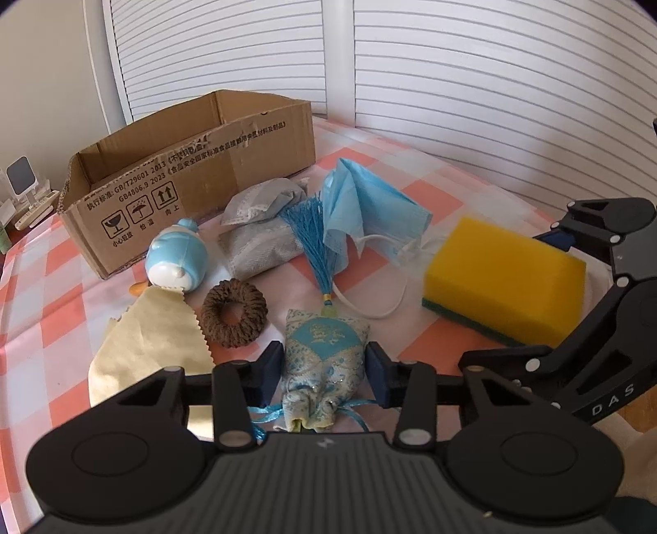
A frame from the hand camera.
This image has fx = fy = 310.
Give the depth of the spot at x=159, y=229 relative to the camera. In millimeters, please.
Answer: roughly 231mm
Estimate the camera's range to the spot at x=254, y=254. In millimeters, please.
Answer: roughly 206mm
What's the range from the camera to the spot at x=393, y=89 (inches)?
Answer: roughly 15.2in
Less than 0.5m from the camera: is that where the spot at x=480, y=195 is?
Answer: yes
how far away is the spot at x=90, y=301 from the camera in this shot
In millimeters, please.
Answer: roughly 202mm
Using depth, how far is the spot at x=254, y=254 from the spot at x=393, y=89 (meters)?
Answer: roughly 0.349m
